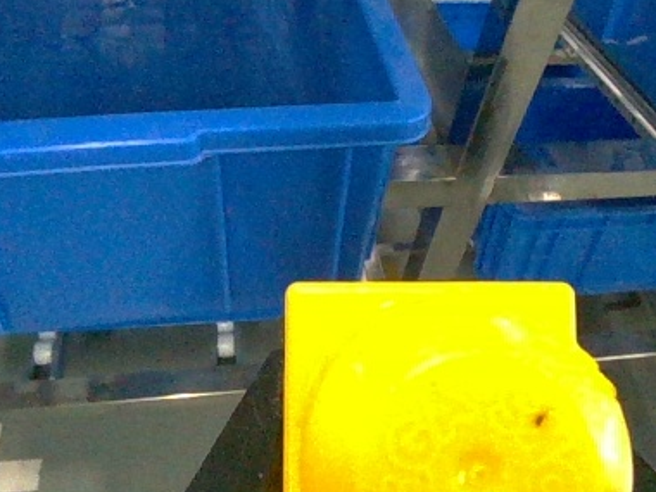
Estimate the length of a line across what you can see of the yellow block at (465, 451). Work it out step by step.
Actual size ≈ 3.3 cm
Edge pixels: (283, 451), (630, 451)
Apparent size = 630 − 283 = 347 px
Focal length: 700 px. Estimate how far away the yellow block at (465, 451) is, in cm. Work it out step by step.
Distance = focal length × actual size / apparent size = 700 × 3.3 / 347 = 6.7 cm
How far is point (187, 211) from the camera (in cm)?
36.0
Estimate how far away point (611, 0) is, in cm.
68.5
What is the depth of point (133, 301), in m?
0.413
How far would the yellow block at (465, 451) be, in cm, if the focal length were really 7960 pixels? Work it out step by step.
Distance = focal length × actual size / apparent size = 7960 × 3.3 / 347 = 75.7 cm
